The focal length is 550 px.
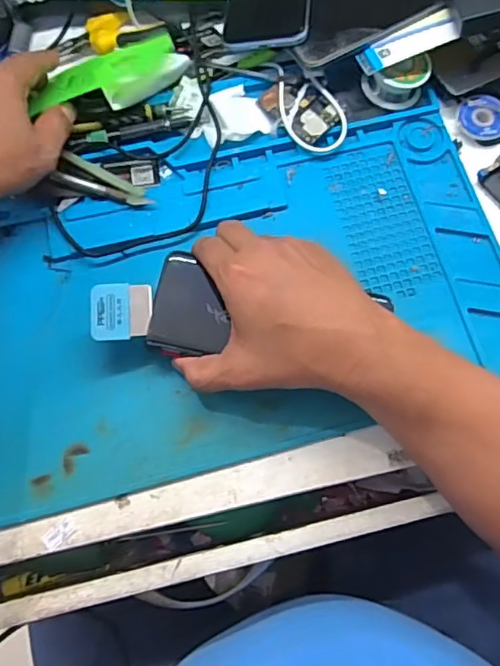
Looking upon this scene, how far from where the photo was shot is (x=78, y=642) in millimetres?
557

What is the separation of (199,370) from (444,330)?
0.187 m

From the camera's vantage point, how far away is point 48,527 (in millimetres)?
395

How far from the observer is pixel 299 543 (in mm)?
394

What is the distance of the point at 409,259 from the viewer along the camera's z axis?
16.96 inches

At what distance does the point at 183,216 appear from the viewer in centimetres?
44.4

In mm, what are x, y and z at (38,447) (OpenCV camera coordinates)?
(-146, 80, 407)

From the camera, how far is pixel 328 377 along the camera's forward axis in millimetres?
338

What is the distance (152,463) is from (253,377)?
0.345ft

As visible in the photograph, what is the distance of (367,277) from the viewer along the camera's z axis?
429mm

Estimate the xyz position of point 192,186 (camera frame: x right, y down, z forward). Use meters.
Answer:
(-0.046, -0.120, 0.455)

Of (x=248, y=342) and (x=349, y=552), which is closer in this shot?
(x=248, y=342)

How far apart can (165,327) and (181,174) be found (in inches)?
5.74

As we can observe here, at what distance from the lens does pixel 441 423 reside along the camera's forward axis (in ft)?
1.066

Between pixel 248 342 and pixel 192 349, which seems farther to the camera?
pixel 192 349

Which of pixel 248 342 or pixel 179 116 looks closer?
pixel 248 342

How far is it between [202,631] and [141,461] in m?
0.227

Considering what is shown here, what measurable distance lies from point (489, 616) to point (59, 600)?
0.367 meters

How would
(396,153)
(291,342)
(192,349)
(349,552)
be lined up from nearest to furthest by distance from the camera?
(291,342) → (192,349) → (396,153) → (349,552)

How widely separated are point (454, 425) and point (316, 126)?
0.901 ft

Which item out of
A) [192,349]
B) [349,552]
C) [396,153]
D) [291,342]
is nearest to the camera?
[291,342]

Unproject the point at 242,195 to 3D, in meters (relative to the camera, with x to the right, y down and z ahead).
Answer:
(-0.005, -0.113, 0.450)

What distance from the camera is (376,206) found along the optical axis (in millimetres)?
447
